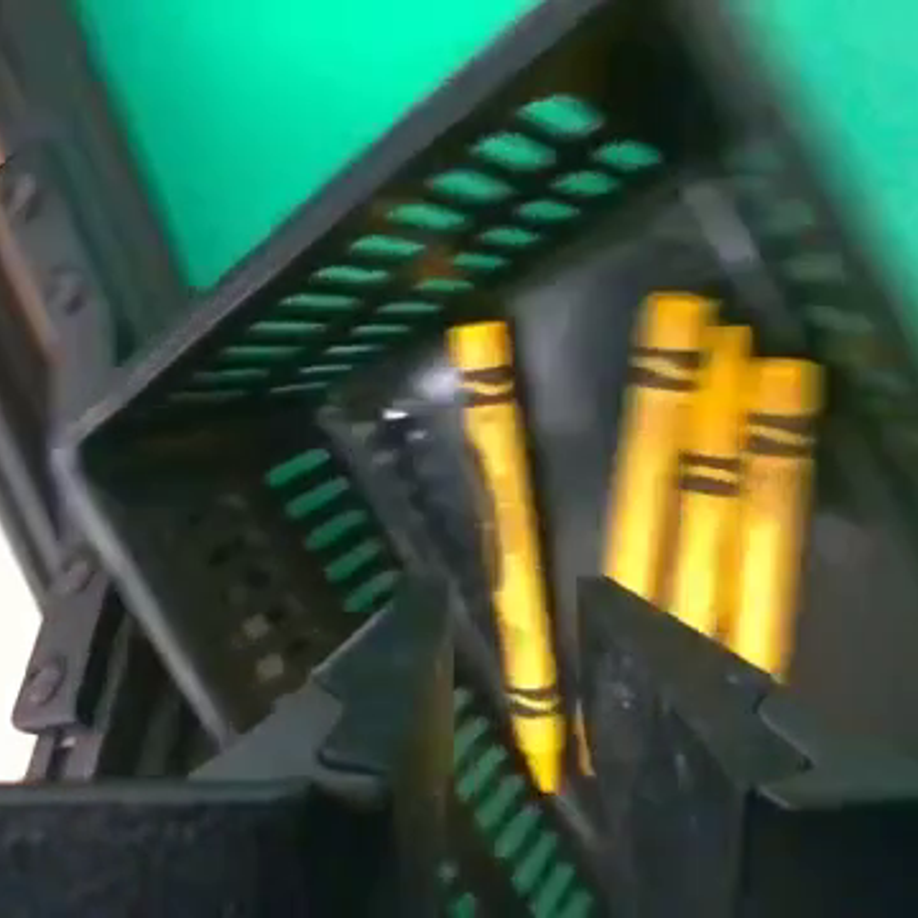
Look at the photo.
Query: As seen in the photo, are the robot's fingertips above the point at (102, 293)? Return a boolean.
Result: false
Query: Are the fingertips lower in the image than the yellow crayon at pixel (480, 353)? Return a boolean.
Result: true
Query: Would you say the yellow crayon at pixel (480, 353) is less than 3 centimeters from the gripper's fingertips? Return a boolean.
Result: false
